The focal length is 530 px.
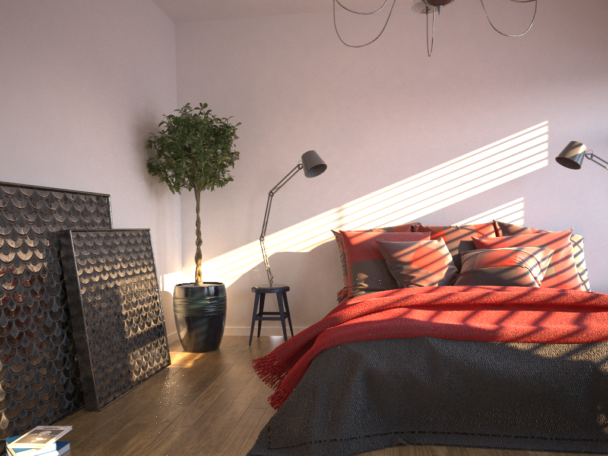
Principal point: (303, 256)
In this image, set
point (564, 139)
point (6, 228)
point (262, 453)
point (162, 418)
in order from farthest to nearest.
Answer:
point (564, 139) → point (162, 418) → point (6, 228) → point (262, 453)

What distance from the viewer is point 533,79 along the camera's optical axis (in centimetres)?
446

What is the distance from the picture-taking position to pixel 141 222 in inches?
163

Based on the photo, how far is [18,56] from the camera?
273cm

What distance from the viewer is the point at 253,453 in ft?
7.60

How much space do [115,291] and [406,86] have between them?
2999mm

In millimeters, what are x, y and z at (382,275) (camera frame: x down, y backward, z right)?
(142, -3969, 594)

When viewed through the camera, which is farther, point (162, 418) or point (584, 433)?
point (162, 418)

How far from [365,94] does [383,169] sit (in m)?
0.68

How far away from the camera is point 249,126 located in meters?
4.82

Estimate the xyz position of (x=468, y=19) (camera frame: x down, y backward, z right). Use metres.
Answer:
(-2.04, -4.51, 1.41)

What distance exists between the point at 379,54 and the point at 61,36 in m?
2.63

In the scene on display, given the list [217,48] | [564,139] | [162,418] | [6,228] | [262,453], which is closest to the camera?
[262,453]

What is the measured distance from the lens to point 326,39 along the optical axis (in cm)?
468

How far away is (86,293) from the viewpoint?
2.97 metres

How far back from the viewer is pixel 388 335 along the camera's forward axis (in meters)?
2.54

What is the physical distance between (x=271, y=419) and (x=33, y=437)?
1.05 meters

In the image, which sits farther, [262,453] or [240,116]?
[240,116]

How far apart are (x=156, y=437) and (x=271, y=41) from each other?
3.61 metres

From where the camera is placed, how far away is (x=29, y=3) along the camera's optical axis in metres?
2.82

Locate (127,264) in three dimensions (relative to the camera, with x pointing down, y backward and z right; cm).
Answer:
(5, -349, -117)

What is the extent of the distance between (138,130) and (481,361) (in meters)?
3.07

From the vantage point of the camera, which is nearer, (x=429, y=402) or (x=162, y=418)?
(x=429, y=402)
